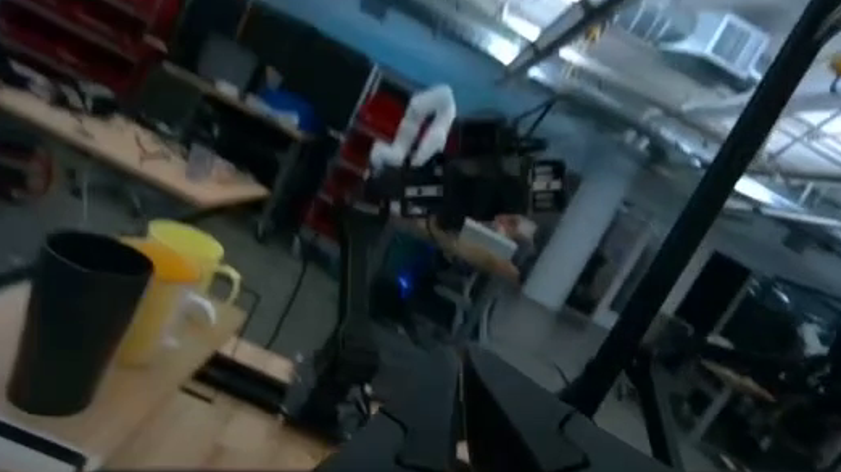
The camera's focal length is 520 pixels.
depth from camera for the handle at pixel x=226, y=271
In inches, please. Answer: The handle at pixel x=226, y=271 lies at roughly 24.2 inches from the camera.
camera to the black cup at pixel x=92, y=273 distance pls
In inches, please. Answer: The distance between the lens and the black cup at pixel x=92, y=273 is 14.0 inches.
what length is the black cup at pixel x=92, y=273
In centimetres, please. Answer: The length of the black cup at pixel x=92, y=273 is about 13.8 centimetres.
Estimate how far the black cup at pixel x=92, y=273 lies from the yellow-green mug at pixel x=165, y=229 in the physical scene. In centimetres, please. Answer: The black cup at pixel x=92, y=273 lies at a distance from the yellow-green mug at pixel x=165, y=229 of about 24.3 centimetres.
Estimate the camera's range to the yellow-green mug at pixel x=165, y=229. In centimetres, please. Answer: Relative to the camera, the yellow-green mug at pixel x=165, y=229 sits at a depth of 58.4 centimetres.
